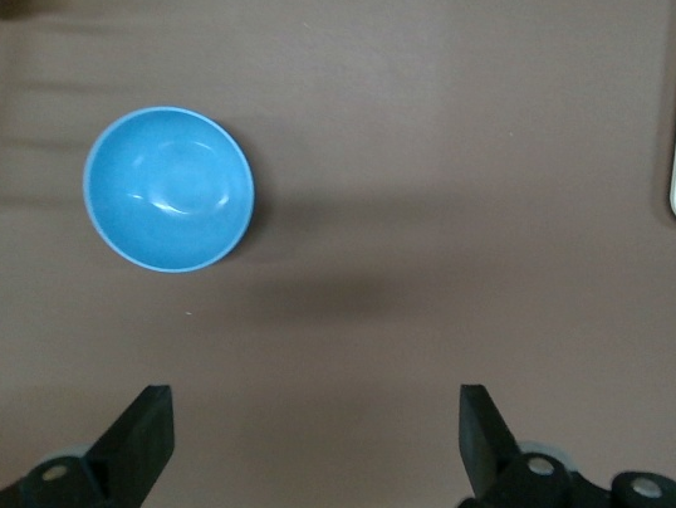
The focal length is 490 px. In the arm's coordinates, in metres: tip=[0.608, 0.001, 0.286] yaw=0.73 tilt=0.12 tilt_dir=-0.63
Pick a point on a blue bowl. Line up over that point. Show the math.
Blue bowl: at (169, 190)
Going straight down, the gripper lands at: (329, 215)
Gap right in the image: about -0.141 m
Gap up in the image: about 0.028 m
Image right, in the arm's axes = (cos(yaw), sin(yaw)) = (cos(0.73), sin(0.73)) = (0.745, 0.667)
Image up, in the arm's axes = (-sin(yaw), cos(yaw)) = (-0.667, 0.745)
Move = gap right * image right + gap up * image up = -0.141 * (0.745, 0.667) + 0.028 * (-0.667, 0.745) = (-0.124, -0.073) m
Target = tip + move = (0.608, 0.001) + (-0.124, -0.073) = (0.484, -0.072) m
Length of the move = sqrt((-0.124)^2 + (-0.073)^2) = 0.144 m
Lined up before the move (within 0.02 m)? 0.144 >= 0.02, so no
